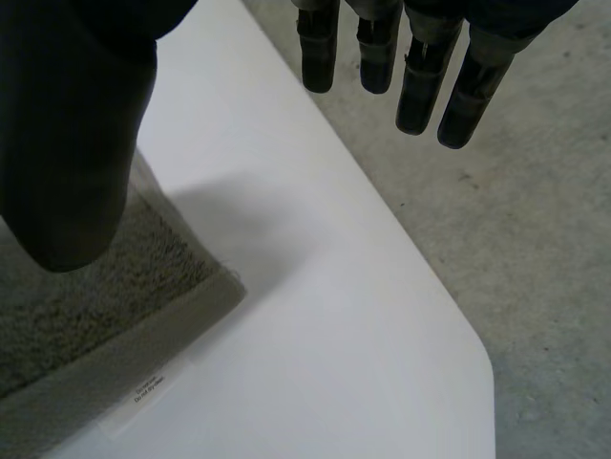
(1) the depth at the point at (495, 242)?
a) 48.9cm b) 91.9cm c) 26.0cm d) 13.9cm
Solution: a
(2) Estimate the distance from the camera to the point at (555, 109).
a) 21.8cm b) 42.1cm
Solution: b
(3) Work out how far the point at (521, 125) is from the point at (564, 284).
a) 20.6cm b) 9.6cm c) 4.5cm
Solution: a
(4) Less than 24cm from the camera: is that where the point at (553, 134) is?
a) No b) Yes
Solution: a
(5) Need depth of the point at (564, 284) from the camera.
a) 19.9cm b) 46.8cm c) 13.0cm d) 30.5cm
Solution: b
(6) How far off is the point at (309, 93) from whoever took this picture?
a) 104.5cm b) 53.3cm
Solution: b
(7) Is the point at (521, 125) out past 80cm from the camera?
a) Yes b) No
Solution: b
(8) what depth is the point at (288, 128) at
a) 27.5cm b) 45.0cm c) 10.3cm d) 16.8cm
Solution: b
